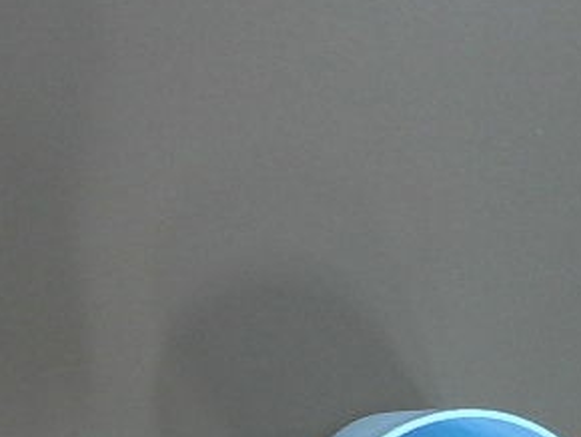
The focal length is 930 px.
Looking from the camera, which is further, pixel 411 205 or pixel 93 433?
pixel 411 205

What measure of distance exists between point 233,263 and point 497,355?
9.2cm

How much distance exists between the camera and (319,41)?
0.309 meters

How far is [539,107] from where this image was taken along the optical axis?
1.040 feet

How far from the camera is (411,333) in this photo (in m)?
0.303

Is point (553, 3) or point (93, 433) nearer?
point (93, 433)

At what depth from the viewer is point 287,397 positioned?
29.5 cm

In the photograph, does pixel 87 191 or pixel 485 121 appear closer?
pixel 87 191

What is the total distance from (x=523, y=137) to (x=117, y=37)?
5.42 inches

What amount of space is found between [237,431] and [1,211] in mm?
101

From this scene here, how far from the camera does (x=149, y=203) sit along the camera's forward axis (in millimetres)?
296

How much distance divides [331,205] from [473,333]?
6.3 centimetres

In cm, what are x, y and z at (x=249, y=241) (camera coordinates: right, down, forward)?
(-1.3, 0.7, 29.9)

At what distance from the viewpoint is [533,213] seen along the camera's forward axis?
313mm

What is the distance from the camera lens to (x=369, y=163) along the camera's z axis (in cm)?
30.7

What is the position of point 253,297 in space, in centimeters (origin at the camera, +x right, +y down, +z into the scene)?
(-1.2, 2.5, 29.7)

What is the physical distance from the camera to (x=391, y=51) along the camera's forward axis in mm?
312

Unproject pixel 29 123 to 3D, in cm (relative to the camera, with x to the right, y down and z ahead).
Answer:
(-8.2, -3.0, 29.3)

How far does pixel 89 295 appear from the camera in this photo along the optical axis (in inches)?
11.42

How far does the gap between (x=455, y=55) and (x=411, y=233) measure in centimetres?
6.2

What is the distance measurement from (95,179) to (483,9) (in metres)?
0.141
